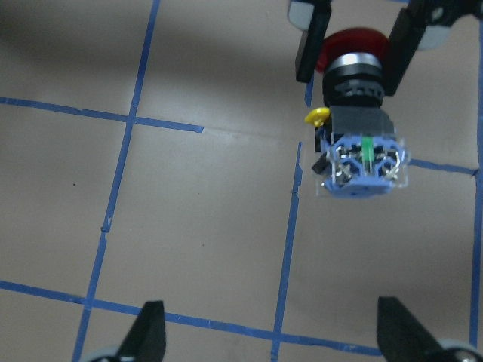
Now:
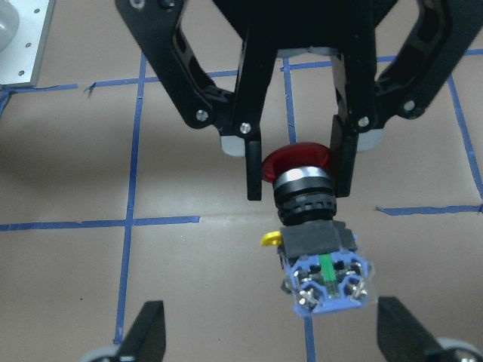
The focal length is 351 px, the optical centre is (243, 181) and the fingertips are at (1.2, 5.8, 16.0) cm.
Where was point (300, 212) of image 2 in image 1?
[351, 96]
